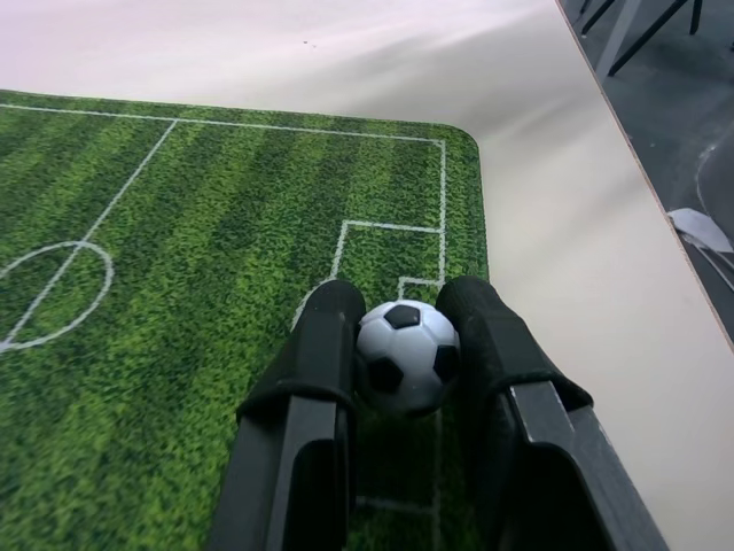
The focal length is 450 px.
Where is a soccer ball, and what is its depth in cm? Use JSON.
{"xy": [406, 341], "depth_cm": 7.9}
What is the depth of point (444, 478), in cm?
8.5
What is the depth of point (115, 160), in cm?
16.3
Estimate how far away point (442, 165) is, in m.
0.155
